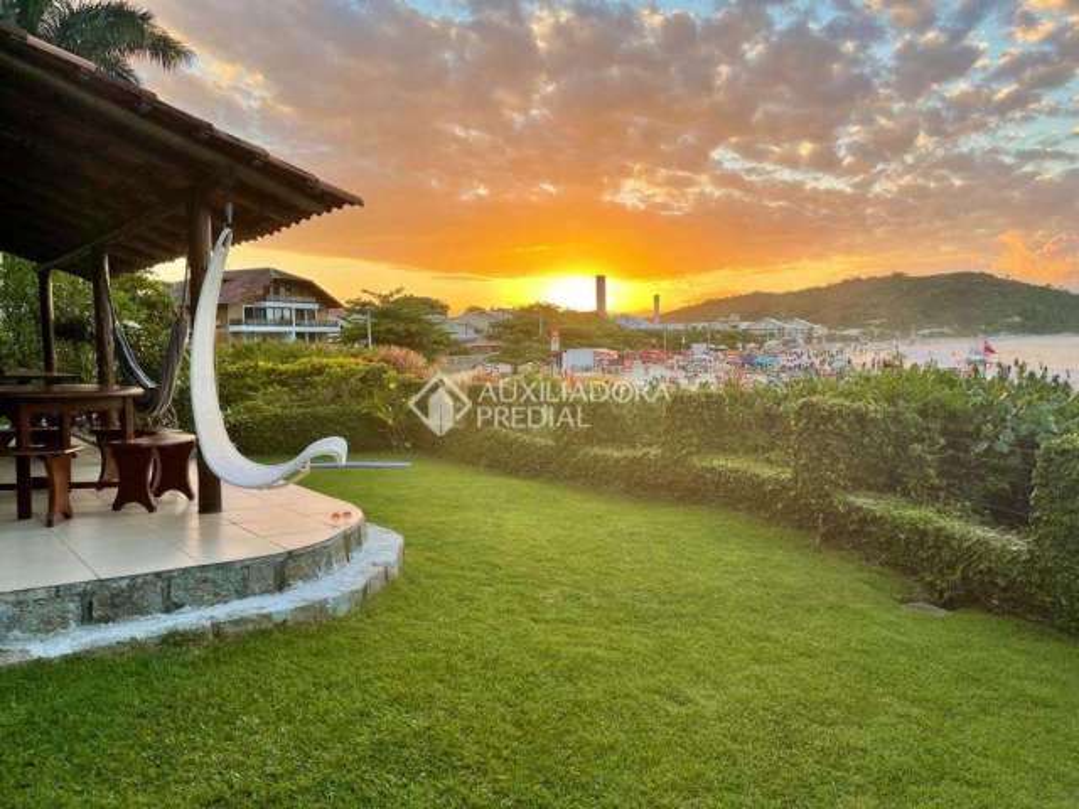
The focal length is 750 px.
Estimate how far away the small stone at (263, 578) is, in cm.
435.9
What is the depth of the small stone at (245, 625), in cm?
404.7
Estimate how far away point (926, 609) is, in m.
5.264
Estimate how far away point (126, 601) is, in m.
3.906
